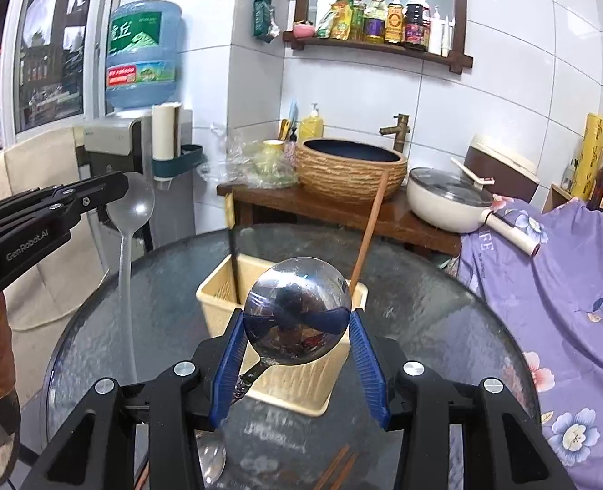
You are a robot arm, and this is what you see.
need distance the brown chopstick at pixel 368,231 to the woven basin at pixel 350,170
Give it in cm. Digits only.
55.1
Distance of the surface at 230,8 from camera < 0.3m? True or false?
false
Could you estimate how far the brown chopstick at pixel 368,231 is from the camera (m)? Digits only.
0.252
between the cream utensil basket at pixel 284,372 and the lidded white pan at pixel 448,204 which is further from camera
lidded white pan
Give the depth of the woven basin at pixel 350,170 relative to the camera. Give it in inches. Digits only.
29.9
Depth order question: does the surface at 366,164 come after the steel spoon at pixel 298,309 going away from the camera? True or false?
true
